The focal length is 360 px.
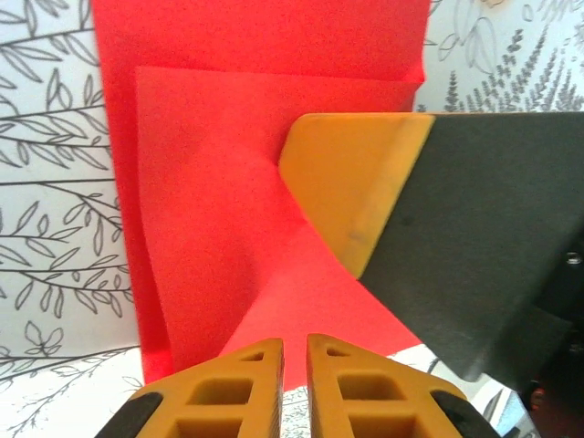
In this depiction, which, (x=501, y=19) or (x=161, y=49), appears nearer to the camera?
(x=161, y=49)

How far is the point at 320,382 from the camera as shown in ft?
0.220

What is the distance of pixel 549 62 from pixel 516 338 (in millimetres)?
160

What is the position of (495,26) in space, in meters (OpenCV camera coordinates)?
(0.079, -0.073, 0.136)

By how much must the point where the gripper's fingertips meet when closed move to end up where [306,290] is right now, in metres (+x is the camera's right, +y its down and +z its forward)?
(0.004, -0.010, 0.030)

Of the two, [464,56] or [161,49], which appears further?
[464,56]

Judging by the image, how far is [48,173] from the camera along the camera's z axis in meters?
0.070

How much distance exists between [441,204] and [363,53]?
0.192 ft

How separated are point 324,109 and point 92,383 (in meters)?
0.095

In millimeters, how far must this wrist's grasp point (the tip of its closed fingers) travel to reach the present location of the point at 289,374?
48

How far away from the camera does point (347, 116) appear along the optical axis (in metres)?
0.079

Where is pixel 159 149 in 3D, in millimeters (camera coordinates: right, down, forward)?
(-29, -16, 79)

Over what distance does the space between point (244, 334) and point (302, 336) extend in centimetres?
2.6

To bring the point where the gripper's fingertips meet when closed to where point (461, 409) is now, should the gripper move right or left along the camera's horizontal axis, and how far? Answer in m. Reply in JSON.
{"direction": "right", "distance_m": 0.026}

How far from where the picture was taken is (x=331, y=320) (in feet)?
0.453

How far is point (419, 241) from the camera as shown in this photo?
0.070m

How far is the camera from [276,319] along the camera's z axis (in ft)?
0.398

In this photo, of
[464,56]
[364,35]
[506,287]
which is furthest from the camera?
[464,56]

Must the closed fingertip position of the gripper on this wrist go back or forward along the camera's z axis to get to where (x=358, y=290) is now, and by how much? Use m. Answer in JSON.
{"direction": "forward", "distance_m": 0.047}

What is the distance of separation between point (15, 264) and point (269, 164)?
0.061 meters

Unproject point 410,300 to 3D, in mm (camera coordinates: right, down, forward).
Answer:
(25, 17, 73)

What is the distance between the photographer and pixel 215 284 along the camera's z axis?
100mm

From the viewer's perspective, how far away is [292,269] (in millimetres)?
117

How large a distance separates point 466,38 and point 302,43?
0.074m

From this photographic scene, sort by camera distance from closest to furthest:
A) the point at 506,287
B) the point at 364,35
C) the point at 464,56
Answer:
the point at 506,287, the point at 364,35, the point at 464,56

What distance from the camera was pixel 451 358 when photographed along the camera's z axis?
7.3cm

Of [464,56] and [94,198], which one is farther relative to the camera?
[464,56]
